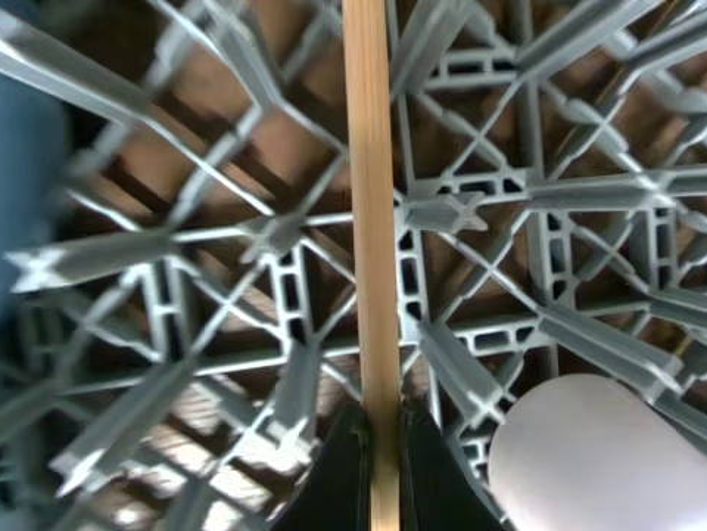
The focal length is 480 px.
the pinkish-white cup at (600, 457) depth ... 15.0cm
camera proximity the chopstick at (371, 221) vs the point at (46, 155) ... the chopstick at (371, 221)
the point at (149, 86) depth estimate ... 19.2cm
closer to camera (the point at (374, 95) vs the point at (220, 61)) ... the point at (374, 95)
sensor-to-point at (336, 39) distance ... 19.7cm
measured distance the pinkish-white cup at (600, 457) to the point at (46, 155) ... 19.6cm
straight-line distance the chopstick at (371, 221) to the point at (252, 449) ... 16.8cm
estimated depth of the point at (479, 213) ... 20.4cm
